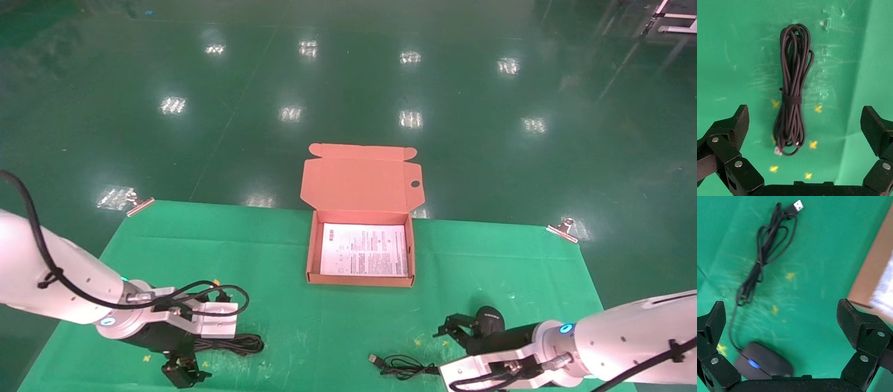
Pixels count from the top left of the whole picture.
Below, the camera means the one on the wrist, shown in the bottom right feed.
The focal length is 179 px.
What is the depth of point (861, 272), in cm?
32.5
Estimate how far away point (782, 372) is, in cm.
30.2
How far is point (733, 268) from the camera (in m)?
0.25
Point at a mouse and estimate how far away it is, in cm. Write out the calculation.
Location: (763, 361)
Edge pixels: (735, 360), (786, 360)
Span in pixels = 786 - 735 = 51 px
Physical span ≈ 8.8 cm
Distance from the camera = focal length · physical span / span in pixels = 179 · 8.8 / 51 = 30.9 cm
